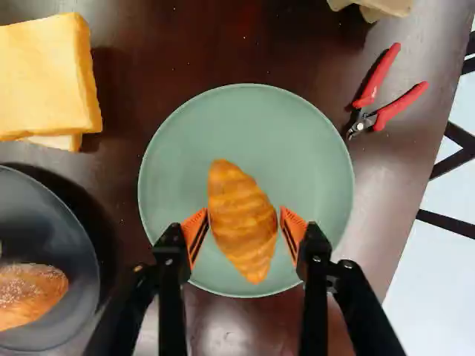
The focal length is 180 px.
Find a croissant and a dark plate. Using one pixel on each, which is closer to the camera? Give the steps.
Croissant: pixel (244, 222), depth ≈ 15.6 cm
Dark plate: pixel (70, 256), depth ≈ 22.3 cm
Comparison: 15.6 < 22.3
Closer: croissant
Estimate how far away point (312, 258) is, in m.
0.120
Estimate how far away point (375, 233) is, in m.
0.248
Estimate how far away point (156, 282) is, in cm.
11.5
